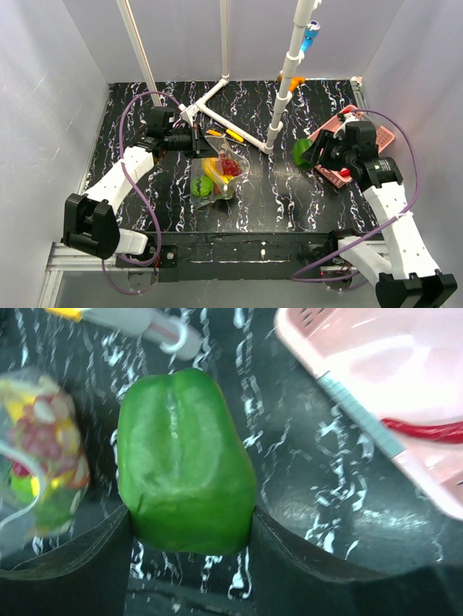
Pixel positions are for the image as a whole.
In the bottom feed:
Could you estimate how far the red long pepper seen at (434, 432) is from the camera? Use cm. 24.9 cm
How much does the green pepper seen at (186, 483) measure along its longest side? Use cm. 8.4 cm
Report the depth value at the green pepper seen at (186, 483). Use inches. 4.8 in
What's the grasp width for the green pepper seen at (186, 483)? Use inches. 2.4 in
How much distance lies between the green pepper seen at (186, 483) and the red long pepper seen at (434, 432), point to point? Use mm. 248 mm
